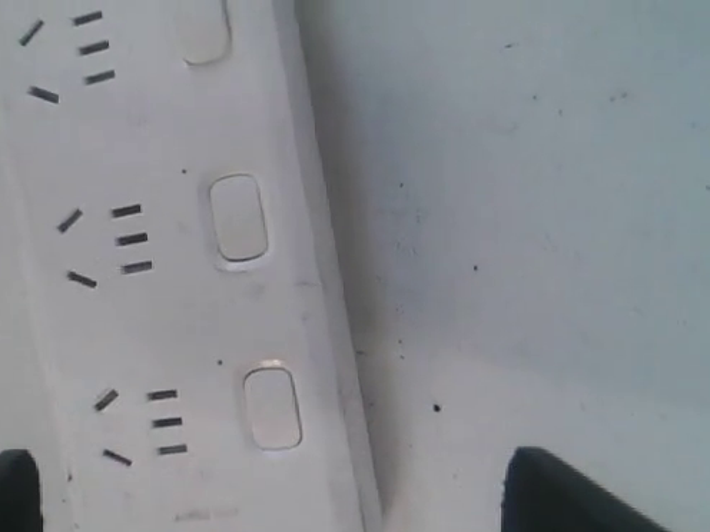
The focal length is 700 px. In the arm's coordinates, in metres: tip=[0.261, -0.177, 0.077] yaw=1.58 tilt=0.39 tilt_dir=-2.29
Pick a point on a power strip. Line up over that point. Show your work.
Power strip: pixel (155, 120)
Where the gripper would land: (314, 446)
Gap right in the picture ≈ -0.036 m
Gap up in the picture ≈ 0.069 m
Picture right, in the arm's axes = (cos(yaw), sin(yaw)) = (cos(1.58), sin(1.58)) = (-0.009, 1.000)
Picture up, in the arm's axes = (-sin(yaw), cos(yaw)) = (-1.000, -0.009)
Move = gap right * picture right + gap up * picture up = -0.036 * (-0.009, 1.000) + 0.069 * (-1.000, -0.009) = (-0.069, -0.037) m
New position = tip + move = (0.261, -0.177) + (-0.069, -0.037) = (0.192, -0.214) m
Length of the move = sqrt((-0.069)^2 + (-0.037)^2) = 0.078 m
Lined up before moving (within 0.02 m)? 0.078 >= 0.02, so no
